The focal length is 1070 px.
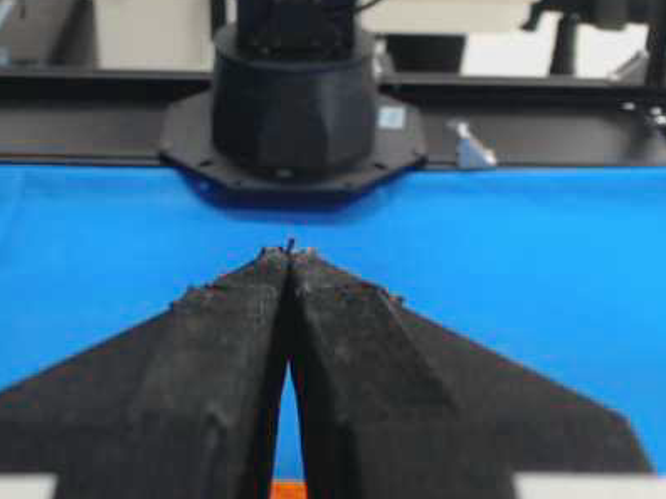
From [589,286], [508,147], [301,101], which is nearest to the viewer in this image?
[589,286]

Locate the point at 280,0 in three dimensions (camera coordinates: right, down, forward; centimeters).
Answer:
(-3.8, -18.1, 77.5)

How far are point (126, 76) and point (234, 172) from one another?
217 millimetres

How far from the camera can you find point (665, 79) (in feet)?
3.259

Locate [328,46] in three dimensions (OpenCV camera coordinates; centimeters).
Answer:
(-0.3, -15.2, 79.8)

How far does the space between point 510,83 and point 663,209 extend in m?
0.231

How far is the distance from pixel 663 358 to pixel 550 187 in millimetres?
722

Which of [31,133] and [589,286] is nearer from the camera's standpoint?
[589,286]

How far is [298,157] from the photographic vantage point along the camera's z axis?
80.7 cm

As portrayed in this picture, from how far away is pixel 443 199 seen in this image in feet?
2.635

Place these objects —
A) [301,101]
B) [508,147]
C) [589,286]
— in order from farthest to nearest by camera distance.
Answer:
1. [508,147]
2. [301,101]
3. [589,286]

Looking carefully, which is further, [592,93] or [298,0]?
[592,93]

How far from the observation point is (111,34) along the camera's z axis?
1.541 m

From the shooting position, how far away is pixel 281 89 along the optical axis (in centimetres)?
78.4

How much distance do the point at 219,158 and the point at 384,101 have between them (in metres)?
0.180

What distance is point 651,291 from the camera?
0.700m

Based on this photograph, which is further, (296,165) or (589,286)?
(296,165)

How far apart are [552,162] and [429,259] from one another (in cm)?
19.7

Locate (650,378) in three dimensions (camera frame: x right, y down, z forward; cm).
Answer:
(3.1, 1.3, 10.8)

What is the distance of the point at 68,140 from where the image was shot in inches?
34.82

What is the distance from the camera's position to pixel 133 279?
698mm

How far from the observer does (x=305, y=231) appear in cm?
75.8
